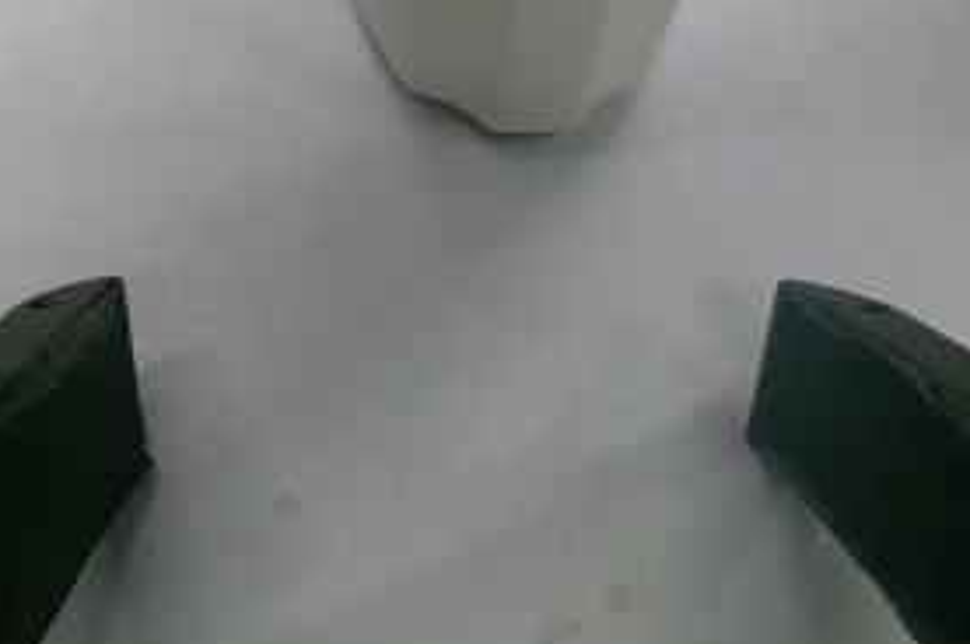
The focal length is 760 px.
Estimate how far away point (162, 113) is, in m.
0.12
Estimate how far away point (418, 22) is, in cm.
11.2
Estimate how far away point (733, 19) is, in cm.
13.8
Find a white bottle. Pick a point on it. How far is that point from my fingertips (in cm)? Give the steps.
Where the fingertips would meet: at (467, 346), depth ≈ 11.2 cm
White bottle: at (516, 1), depth ≈ 10.0 cm
Forward = object depth - fingertip depth = 10.0 - 11.2 = -1.2 cm
Right of the fingertips ≈ 0.6 cm
Down from the fingertips ≈ -4.6 cm
Distance = √(forward² + right² + down²) = √((-1.2)² + 0.6² + (-4.6)²) = 4.8 cm
